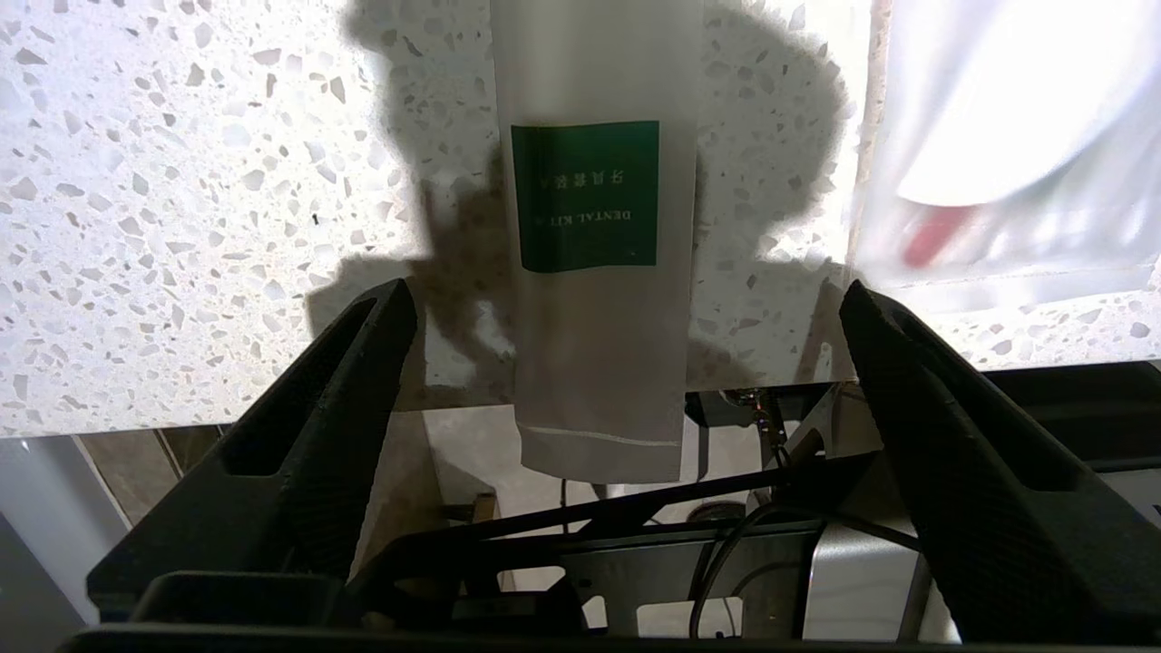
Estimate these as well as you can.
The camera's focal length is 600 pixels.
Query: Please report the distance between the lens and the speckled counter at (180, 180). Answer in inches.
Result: roughly 4.8 in
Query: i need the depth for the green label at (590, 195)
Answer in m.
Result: roughly 0.113 m
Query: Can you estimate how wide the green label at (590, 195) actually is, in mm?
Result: roughly 27 mm
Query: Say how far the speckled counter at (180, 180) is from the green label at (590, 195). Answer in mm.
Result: roughly 85 mm
